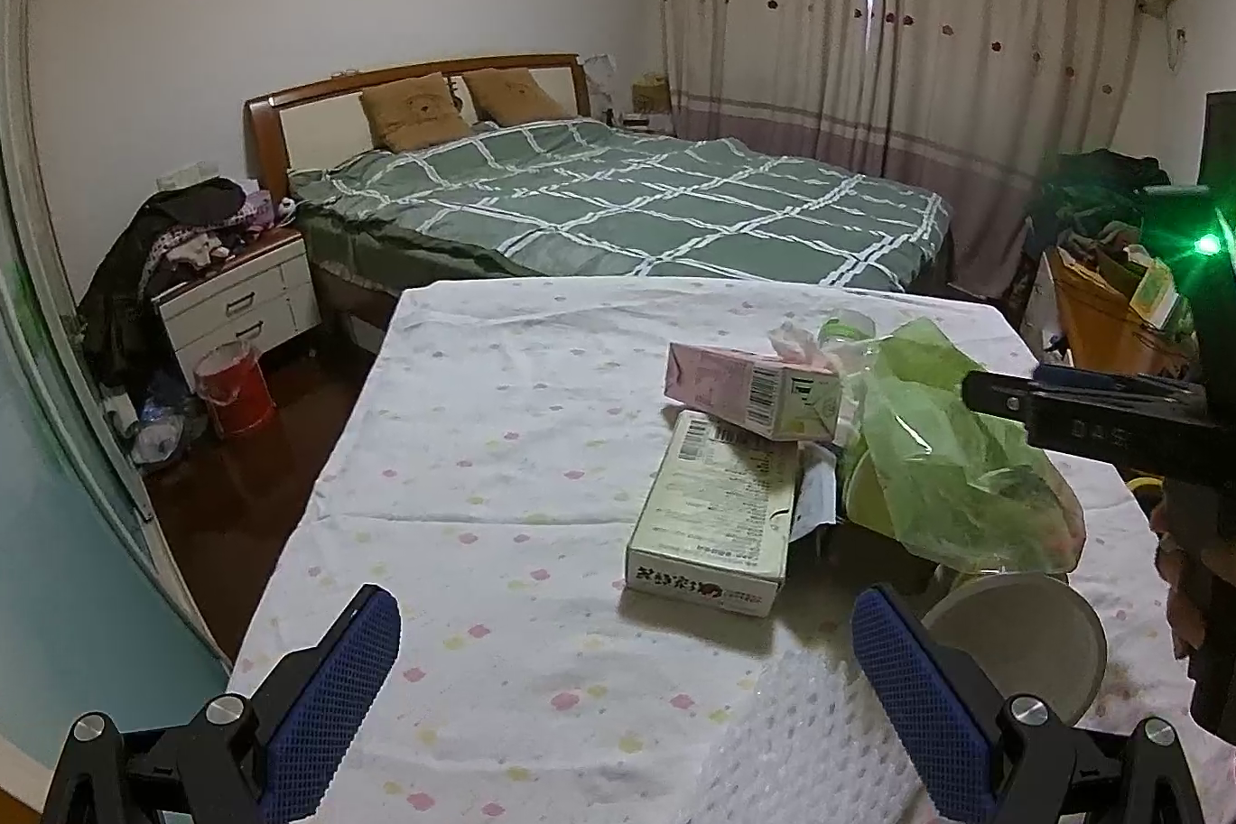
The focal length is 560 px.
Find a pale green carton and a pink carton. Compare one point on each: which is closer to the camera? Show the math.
Pale green carton: pixel (712, 523), depth ~ 26.2 cm
Pink carton: pixel (749, 388), depth ~ 29.4 cm
Comparison: 26.2 < 29.4
Closer: pale green carton
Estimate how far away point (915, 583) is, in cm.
23.6
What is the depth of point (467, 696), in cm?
22.0
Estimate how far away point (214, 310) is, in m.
1.44
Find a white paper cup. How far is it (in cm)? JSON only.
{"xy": [1028, 642], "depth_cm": 16.7}
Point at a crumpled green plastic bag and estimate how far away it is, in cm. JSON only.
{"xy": [947, 459], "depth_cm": 18.5}
